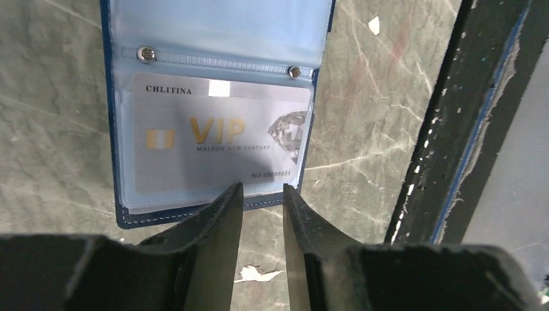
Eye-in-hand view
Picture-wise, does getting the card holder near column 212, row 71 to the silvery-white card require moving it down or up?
Down
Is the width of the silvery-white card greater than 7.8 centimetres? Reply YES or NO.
NO
